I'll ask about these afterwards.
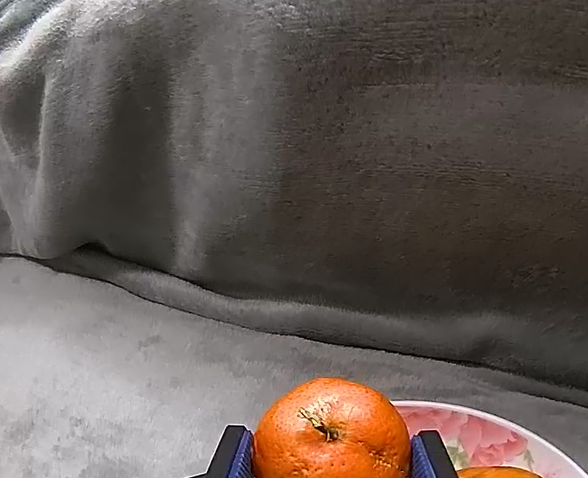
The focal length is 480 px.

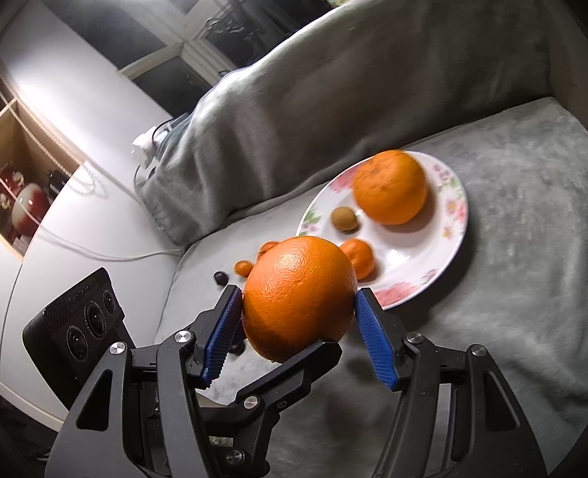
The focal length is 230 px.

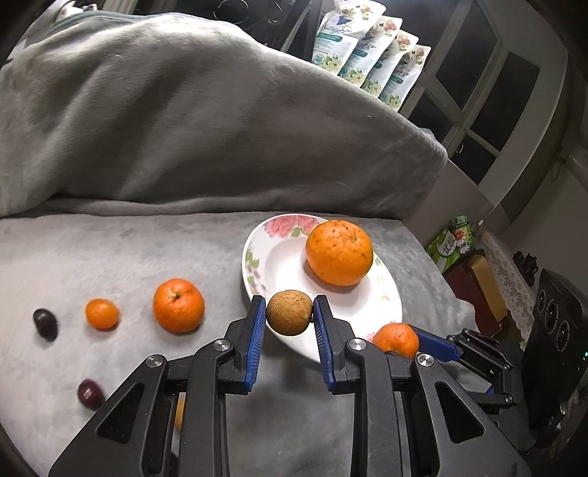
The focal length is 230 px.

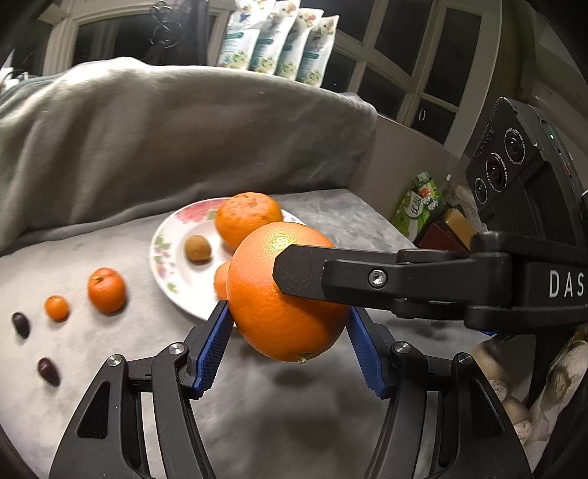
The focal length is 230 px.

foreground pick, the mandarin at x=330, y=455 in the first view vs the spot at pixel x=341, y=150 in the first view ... mandarin at x=330, y=455 in the first view
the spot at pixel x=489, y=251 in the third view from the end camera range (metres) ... 0.140
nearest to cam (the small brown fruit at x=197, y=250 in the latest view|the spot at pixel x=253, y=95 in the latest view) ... small brown fruit at x=197, y=250 in the latest view
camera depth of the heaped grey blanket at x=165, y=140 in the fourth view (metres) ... 0.222
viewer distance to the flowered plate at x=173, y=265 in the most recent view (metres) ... 0.194
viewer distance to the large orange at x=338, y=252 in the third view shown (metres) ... 0.212
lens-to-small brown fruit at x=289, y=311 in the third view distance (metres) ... 0.118
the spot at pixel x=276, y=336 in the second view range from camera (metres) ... 0.103
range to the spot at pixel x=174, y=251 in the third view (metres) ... 0.200
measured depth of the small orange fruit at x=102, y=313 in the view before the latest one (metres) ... 0.117
